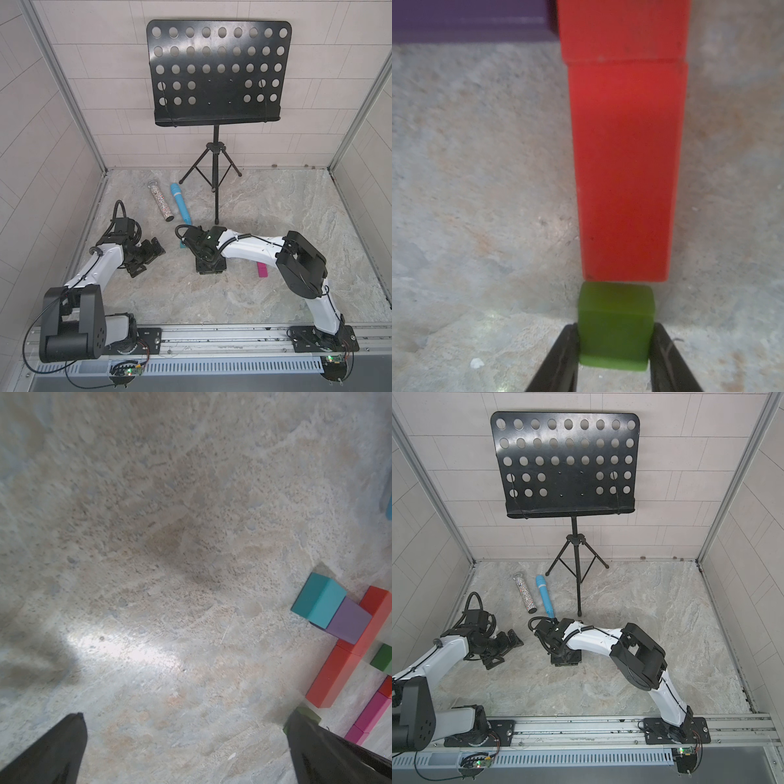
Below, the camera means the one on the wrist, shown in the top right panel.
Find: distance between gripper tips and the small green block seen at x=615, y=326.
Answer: It measures 12 mm.
